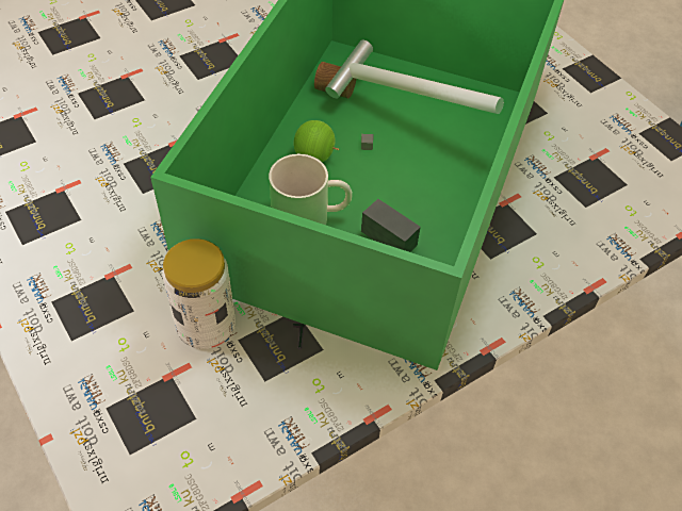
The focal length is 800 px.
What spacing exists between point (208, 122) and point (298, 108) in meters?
0.335

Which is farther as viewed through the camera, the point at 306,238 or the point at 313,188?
the point at 313,188

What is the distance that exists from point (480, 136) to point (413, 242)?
0.274 metres

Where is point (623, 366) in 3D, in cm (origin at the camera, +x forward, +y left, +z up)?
(213.6, -75.3, -29.6)

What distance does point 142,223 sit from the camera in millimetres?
1229

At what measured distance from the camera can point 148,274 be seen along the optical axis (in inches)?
46.17

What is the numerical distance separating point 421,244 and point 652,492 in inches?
44.09

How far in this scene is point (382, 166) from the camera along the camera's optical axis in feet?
4.295

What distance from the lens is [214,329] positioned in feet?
3.490

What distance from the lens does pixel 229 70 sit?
3.653ft

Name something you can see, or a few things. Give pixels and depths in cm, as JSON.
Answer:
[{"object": "mug", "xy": [304, 182], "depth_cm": 123.1}, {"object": "block", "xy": [389, 227], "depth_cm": 117.6}, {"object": "hammer", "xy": [406, 83], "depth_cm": 127.9}, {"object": "jar", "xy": [199, 293], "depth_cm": 99.4}]

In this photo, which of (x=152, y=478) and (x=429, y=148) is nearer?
(x=152, y=478)

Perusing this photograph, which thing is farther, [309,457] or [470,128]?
[470,128]

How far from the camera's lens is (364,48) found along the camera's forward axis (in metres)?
1.357

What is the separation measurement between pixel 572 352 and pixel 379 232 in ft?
3.793

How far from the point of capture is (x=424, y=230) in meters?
1.232

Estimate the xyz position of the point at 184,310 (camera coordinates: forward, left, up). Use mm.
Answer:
(1020, 198, -70)

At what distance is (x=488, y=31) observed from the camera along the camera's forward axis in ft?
4.441
